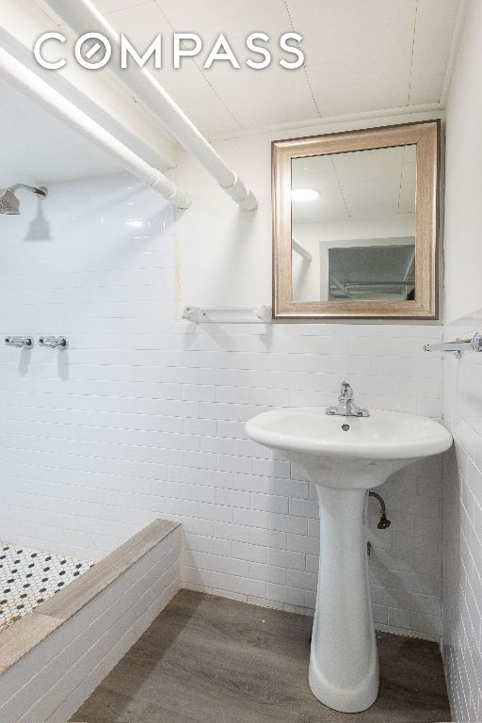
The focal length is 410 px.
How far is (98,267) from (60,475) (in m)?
1.17

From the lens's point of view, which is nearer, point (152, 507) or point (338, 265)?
point (338, 265)

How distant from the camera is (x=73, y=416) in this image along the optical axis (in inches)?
88.0

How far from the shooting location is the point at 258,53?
1396 millimetres

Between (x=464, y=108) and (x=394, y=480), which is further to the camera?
(x=394, y=480)

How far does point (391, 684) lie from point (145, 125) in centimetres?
243

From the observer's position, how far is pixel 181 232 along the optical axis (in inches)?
78.6

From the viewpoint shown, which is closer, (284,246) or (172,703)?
(172,703)

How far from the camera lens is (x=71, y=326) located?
7.30 feet

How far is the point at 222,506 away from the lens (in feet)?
6.48

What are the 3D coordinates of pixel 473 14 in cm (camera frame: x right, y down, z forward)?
(63, -93, 110)

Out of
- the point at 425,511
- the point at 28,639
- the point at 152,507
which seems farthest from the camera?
the point at 152,507

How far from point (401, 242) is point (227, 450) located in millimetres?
1203

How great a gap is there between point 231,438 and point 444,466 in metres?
0.92

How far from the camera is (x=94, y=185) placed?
216 centimetres

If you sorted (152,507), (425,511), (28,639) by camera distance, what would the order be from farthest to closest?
(152,507) > (425,511) > (28,639)

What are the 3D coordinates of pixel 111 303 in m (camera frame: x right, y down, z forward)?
(-0.68, -0.30, 2.14)

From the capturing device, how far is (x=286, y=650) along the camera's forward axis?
165 cm

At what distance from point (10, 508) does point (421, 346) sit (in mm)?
2393

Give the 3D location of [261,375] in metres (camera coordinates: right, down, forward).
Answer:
(0.09, 0.06, 1.90)

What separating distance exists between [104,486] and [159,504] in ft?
1.12

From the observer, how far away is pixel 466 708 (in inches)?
42.8

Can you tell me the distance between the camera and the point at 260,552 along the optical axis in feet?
6.30
